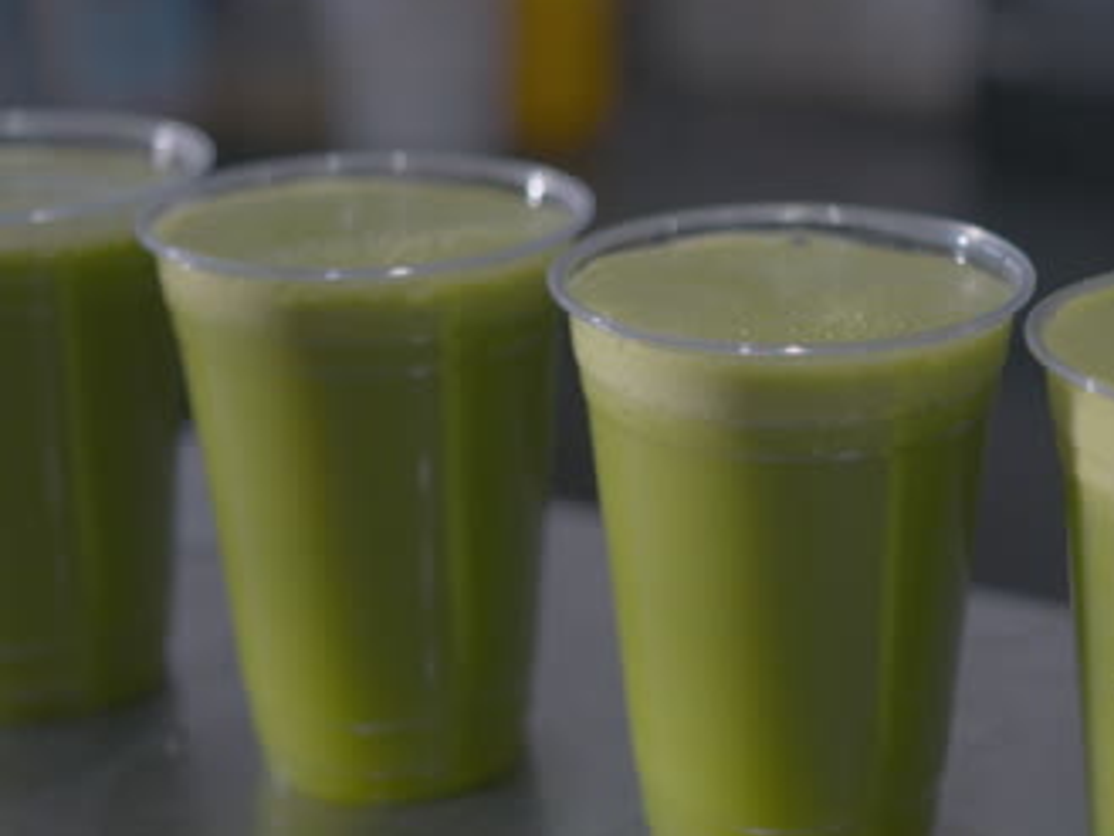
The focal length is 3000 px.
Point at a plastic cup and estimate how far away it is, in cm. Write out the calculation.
Position in the image: (377, 451)
Endpoints: (357, 160), (391, 797)
Span in pixels = √((391 - 357)² + (797 - 160)²) = 638 px
Physical span ≈ 12.9 cm
Depth = focal length · physical span / span in pixels = 3000 · 12.9 / 638 = 60.7 cm
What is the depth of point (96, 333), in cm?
63.7
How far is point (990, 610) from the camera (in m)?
0.690
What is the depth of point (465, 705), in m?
0.628
